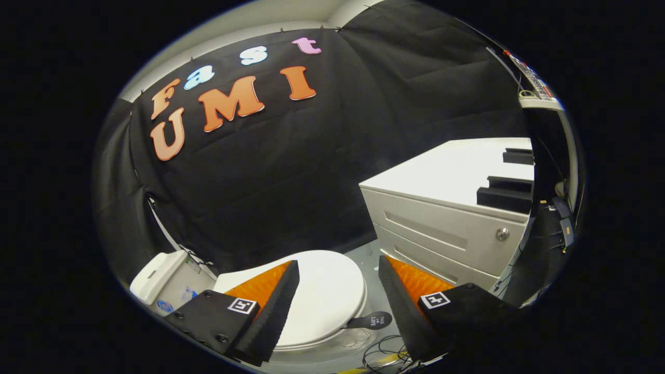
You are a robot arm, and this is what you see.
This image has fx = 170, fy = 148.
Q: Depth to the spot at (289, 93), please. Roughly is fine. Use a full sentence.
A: The camera sees the spot at (289, 93) at a depth of 33 inches.
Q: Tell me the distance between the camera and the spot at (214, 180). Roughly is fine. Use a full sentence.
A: The distance between the lens and the spot at (214, 180) is 32 inches.
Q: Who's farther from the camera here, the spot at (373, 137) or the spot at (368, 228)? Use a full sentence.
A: Given the spot at (373, 137) and the spot at (368, 228), the farther one from the lens is the spot at (368, 228).
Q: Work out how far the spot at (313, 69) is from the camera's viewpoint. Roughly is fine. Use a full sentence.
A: The distance between the lens and the spot at (313, 69) is 33 inches.
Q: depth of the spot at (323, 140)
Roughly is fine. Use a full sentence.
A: The spot at (323, 140) appears at a camera distance of 38 inches.
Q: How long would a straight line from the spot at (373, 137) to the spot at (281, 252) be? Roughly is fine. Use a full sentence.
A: The real-world distance between the spot at (373, 137) and the spot at (281, 252) is approximately 44 inches.
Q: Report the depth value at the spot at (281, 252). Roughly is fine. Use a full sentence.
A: The spot at (281, 252) has a depth from the camera of 44 inches.
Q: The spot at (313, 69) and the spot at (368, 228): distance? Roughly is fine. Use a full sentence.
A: distance from the spot at (313, 69) to the spot at (368, 228) is roughly 54 inches
